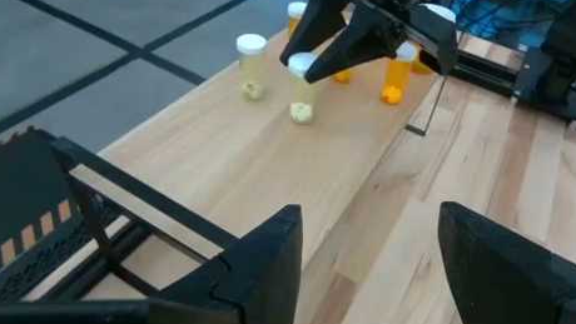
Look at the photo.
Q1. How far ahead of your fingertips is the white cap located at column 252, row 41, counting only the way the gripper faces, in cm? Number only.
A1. 28.4

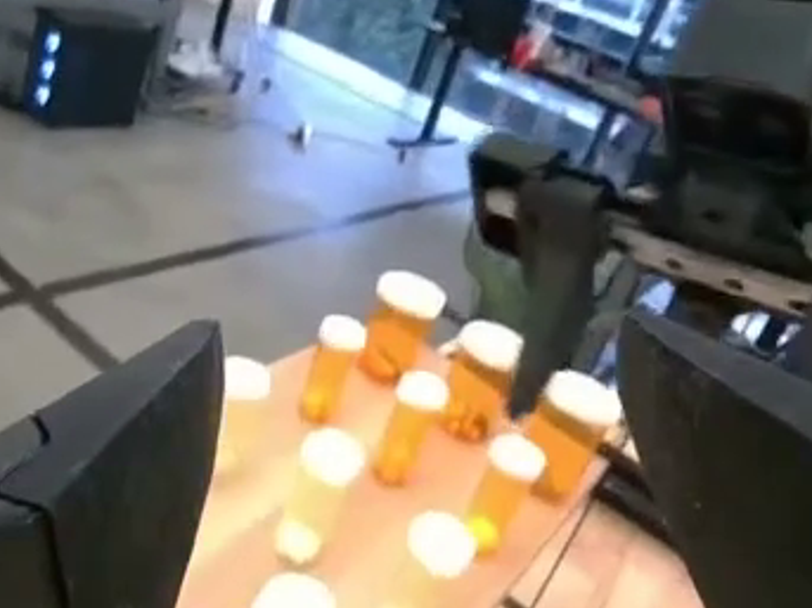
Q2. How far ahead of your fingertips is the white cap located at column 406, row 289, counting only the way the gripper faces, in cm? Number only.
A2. 36.6

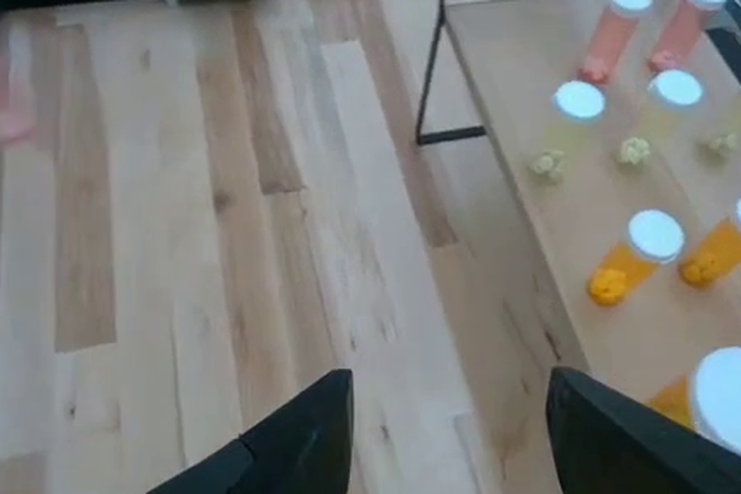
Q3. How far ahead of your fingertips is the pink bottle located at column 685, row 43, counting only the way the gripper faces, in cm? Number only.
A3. 32.3

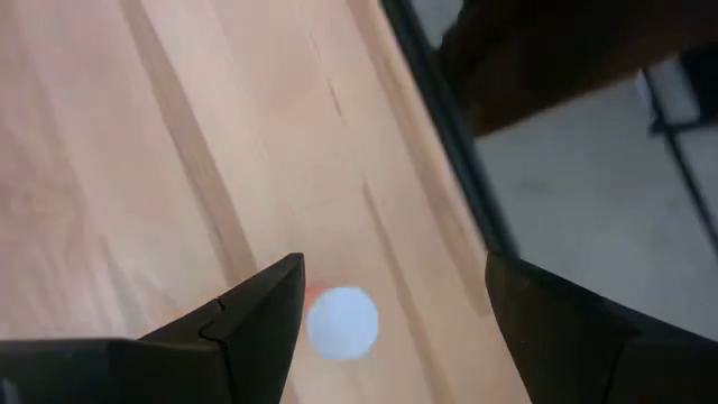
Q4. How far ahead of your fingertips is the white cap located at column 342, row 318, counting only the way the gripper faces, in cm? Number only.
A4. 1.3

